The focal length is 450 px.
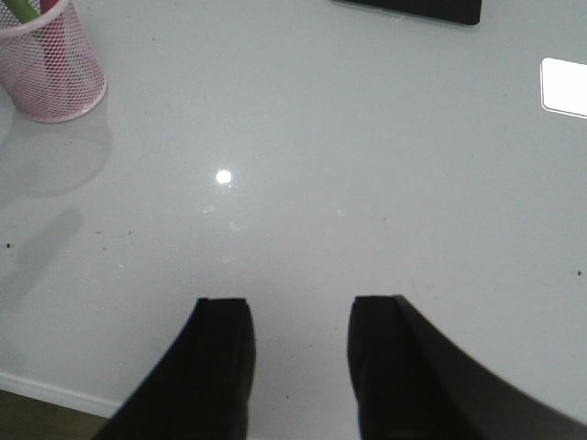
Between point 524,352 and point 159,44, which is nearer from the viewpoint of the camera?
point 524,352

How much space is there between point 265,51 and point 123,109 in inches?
5.84

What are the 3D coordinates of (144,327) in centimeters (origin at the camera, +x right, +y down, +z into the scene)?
(-10.2, 8.2, 31.6)

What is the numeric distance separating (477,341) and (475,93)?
0.238 m

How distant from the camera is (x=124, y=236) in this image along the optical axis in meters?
0.348

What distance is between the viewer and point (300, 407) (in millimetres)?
294

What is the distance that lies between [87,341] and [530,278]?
323 mm

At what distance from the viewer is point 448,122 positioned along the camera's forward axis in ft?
1.359

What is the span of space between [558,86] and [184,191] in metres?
0.368

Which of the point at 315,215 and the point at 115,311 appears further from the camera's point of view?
the point at 315,215

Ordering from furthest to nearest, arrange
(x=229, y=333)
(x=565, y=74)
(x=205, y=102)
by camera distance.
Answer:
(x=565, y=74), (x=205, y=102), (x=229, y=333)

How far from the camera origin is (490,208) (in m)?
0.371

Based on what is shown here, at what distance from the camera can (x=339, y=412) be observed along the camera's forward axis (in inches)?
11.56

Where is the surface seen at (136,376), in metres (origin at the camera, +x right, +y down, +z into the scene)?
(-0.102, 0.110, 0.300)

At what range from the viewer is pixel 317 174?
1.253 ft

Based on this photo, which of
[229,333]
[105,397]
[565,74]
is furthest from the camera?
[565,74]

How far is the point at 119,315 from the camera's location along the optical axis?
319mm

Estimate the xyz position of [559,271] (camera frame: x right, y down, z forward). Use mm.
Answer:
(204, 47, 347)

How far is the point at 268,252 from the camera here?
0.346 metres

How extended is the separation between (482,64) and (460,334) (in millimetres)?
276

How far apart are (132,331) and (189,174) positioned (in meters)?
0.132

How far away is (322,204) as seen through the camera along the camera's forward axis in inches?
14.48

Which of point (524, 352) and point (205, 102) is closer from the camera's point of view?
point (524, 352)
